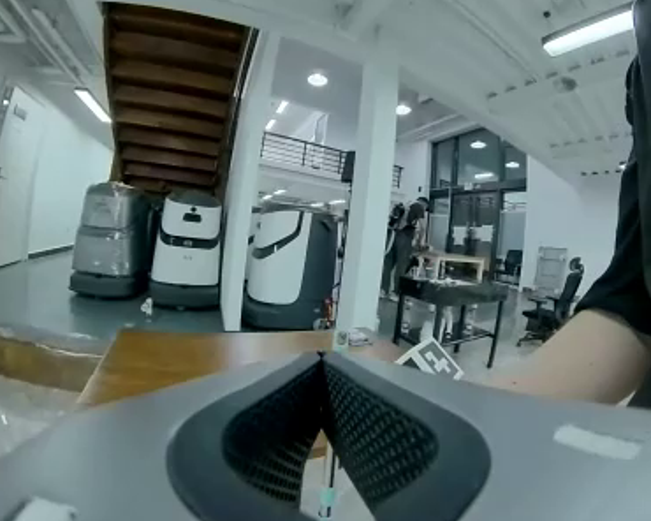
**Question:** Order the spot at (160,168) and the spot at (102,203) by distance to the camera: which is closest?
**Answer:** spot at (102,203)

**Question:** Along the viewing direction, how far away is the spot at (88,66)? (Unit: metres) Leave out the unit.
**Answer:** 1.9

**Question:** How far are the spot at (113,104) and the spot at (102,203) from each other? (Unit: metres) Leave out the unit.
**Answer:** 1.0

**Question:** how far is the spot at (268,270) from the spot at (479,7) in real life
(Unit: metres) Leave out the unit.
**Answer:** 2.5

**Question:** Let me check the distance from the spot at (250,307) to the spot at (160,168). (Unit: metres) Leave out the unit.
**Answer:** 2.1

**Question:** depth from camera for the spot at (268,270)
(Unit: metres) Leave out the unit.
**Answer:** 2.1

